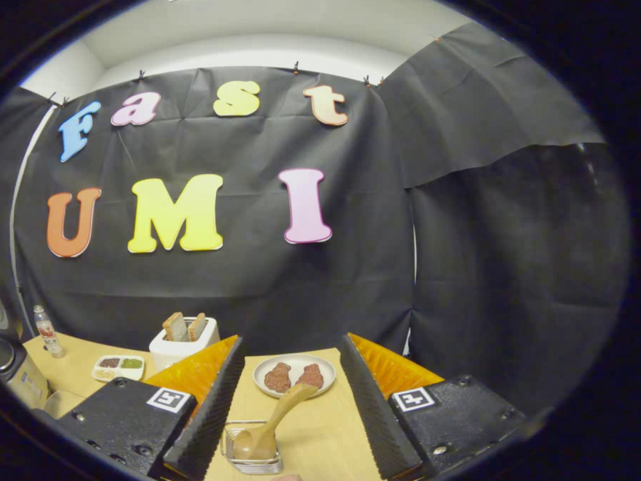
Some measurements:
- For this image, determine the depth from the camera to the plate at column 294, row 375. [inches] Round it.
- roughly 19 inches
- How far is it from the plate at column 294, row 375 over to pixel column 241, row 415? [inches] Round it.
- roughly 8 inches
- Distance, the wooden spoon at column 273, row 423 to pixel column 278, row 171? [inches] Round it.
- roughly 33 inches
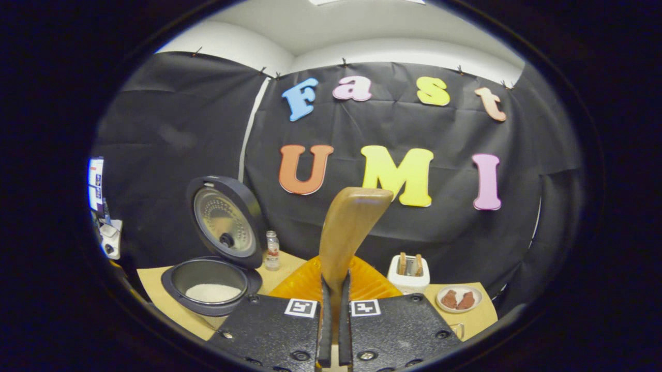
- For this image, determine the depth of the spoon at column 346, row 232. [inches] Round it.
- roughly 4 inches
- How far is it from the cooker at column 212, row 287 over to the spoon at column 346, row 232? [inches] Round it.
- roughly 18 inches
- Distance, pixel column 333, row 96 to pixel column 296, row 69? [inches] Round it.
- roughly 25 inches
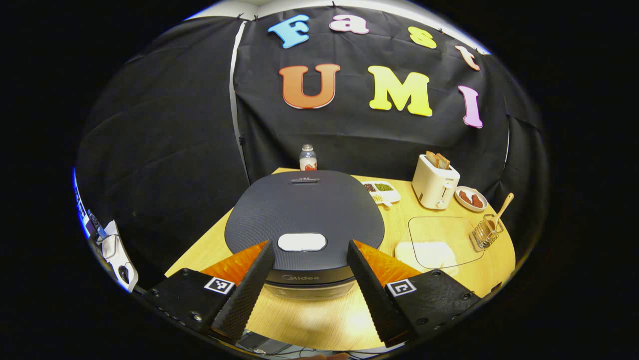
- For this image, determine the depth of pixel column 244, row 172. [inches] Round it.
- roughly 35 inches
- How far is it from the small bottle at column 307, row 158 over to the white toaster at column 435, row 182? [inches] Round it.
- roughly 17 inches
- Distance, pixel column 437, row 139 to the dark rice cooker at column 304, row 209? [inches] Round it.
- roughly 31 inches
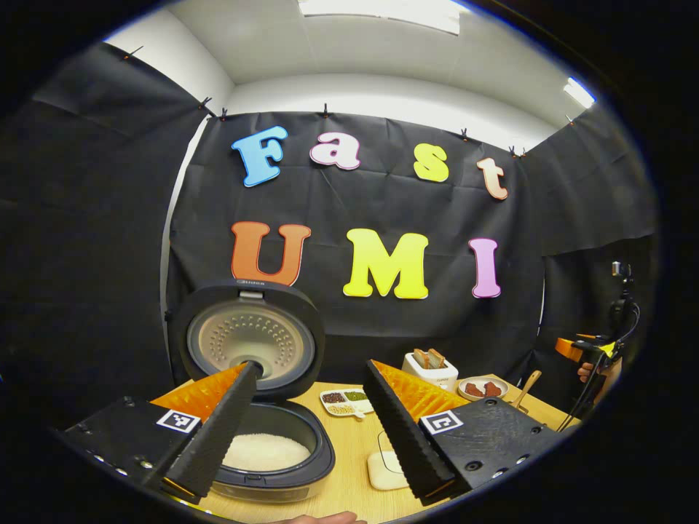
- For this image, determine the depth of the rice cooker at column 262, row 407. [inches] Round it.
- roughly 11 inches
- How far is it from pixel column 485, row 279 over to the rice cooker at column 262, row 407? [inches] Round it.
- roughly 36 inches
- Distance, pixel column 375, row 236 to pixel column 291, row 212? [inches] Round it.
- roughly 13 inches
